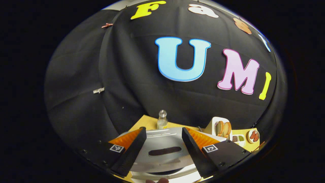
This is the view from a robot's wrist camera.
Determine whether the point at (193, 54) is located at a distance greater than 60cm from the camera.
Answer: Nope
Is the point at (190, 71) nearer the camera than the point at (209, 115) is?
Answer: Yep
Depth to the point at (127, 83), please.
Answer: 56.2cm
Find the distance between the point at (190, 71) and the point at (127, 83).
Answer: 44.5cm
Roughly how far is the point at (210, 90) from the point at (128, 90) in the actual scene?
Answer: 57.3cm
What's the depth of the point at (210, 90) in this frame?
Answer: 43.6cm
For this image, determine the depth of the point at (128, 90).
Answer: 58.8cm
Find the real distance, not the image one, between the point at (209, 115) and the point at (193, 54).
Answer: 47.1cm
